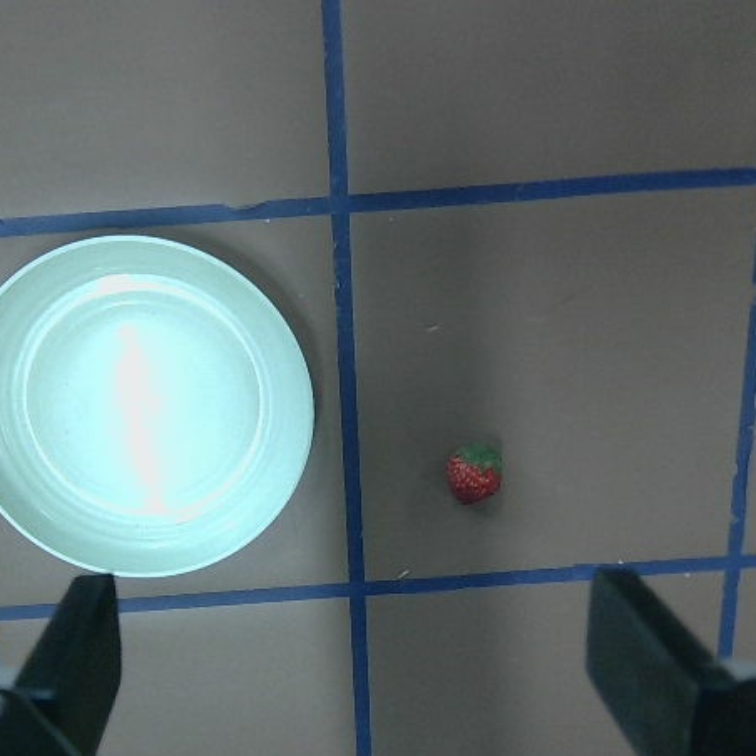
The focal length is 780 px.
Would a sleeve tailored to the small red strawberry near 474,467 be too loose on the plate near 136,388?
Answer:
no
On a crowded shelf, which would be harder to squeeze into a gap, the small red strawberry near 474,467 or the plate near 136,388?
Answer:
the plate
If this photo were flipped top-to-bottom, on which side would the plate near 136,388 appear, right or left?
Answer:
left
